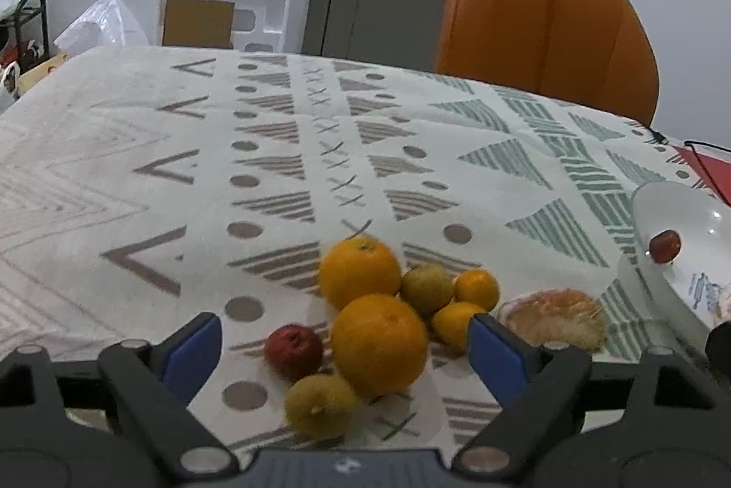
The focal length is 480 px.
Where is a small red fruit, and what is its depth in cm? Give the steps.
Pixel: (294, 350)
Opposite edges: (268, 365), (321, 338)
Apparent span = √((321 - 268)² + (365 - 338)²) = 59 px
Physical span ≈ 2.5 cm
Depth = focal length · physical span / apparent span = 480 · 2.5 / 59 = 20.3 cm
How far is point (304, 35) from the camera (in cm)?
164.7
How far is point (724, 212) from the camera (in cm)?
33.2
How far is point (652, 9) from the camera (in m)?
1.083
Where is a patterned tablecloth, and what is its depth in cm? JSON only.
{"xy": [95, 188], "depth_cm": 26.7}
